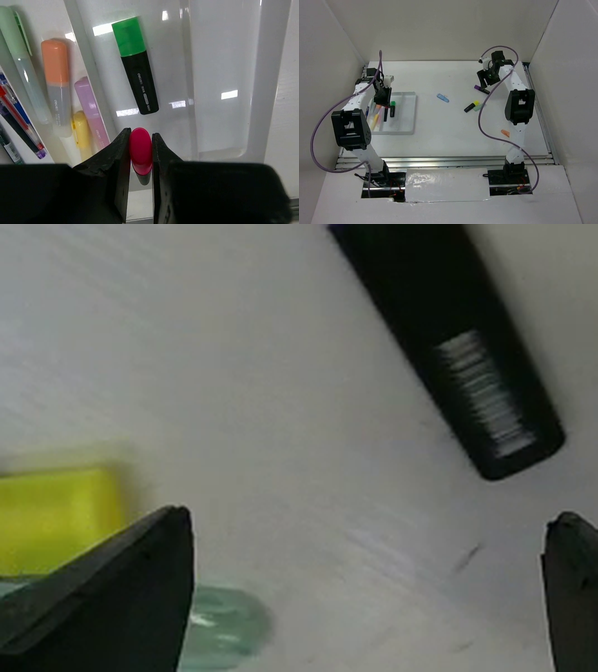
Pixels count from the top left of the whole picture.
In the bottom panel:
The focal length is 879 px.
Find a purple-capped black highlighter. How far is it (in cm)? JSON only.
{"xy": [407, 256], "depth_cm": 19.0}
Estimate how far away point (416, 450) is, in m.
0.22
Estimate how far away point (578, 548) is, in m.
0.12
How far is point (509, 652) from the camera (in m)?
0.24
